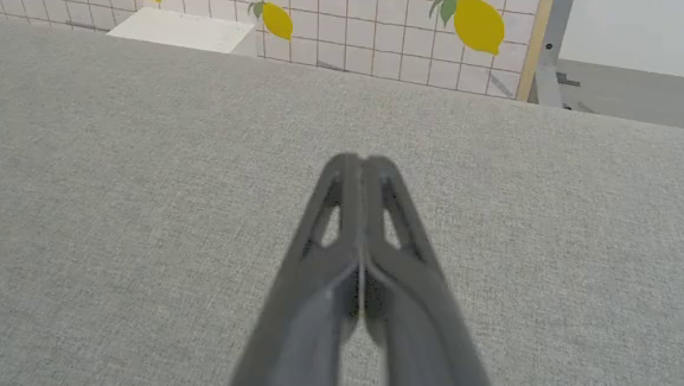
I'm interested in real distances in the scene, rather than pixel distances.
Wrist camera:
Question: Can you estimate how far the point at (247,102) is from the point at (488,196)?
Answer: Approximately 6.9 inches.

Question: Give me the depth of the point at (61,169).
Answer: Approximately 13.1 inches.

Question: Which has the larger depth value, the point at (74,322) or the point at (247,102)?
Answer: The point at (247,102).

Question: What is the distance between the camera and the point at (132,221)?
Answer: Approximately 12.0 inches.

